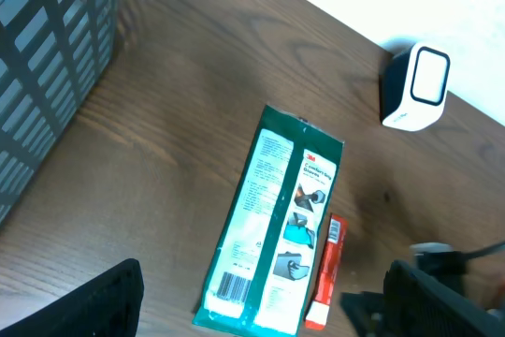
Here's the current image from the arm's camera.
Which word wrongly describes where the white barcode label at [233, 290] is relative to the red packet at [316, 318], left or right?
right

If the red packet at [316, 318] is pushed straight away from the white barcode label at [233, 290], which way does the red packet at [316, 318] slide in the image, left or right?
right

